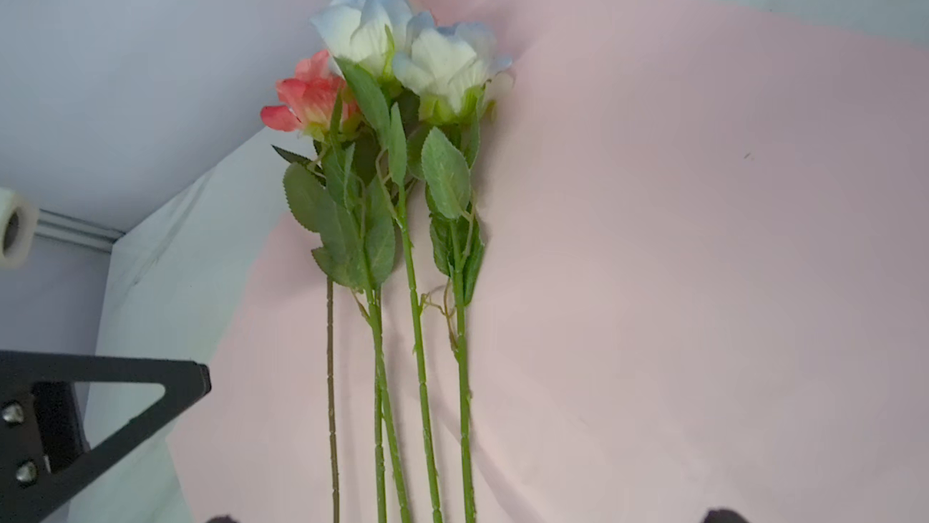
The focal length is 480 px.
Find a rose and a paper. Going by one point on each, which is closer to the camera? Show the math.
Rose: at (448, 68), depth ≈ 29.5 cm
Paper: at (815, 313), depth ≈ 19.9 cm
Comparison: 19.9 < 29.5
Closer: paper
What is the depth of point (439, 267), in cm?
31.4
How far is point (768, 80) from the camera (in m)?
0.230
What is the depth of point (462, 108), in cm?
30.9
